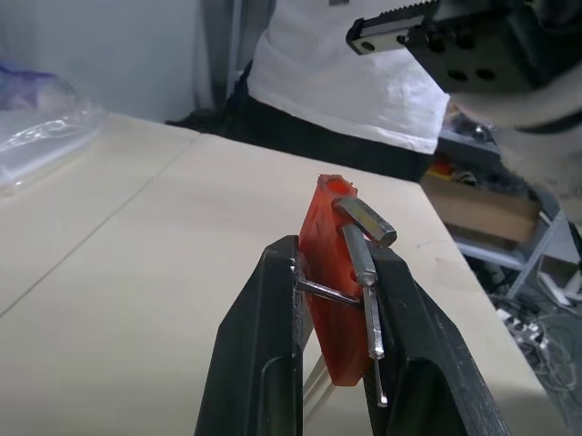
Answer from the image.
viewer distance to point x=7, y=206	32.7 centimeters.
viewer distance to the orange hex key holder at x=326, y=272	8.4 centimeters.
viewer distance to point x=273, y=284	6.9 centimeters.
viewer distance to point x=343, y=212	9.1 centimeters.
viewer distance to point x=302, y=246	10.3 centimeters.
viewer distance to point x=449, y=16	10.9 centimeters.
